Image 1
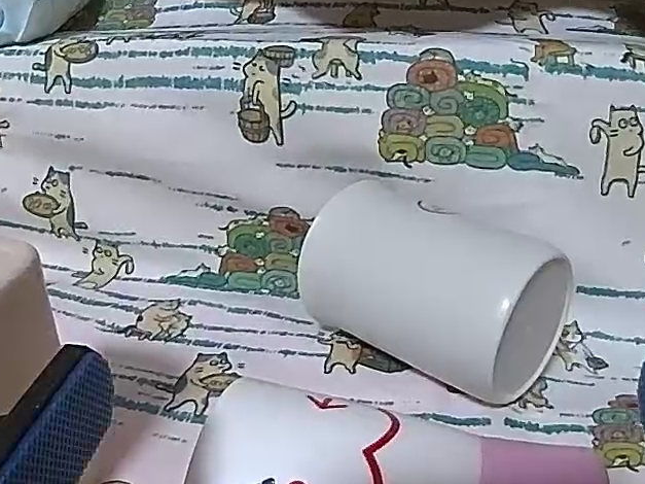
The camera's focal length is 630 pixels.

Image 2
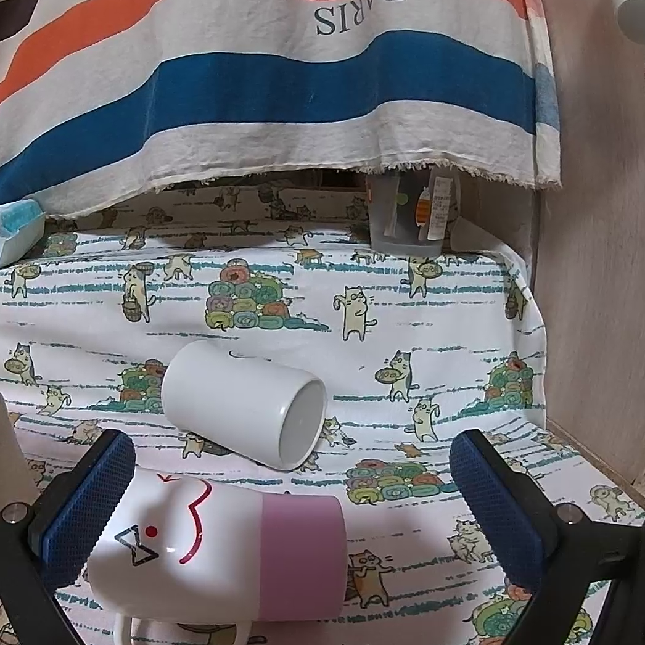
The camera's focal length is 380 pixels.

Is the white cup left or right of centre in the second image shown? Left
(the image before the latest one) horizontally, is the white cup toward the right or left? Right
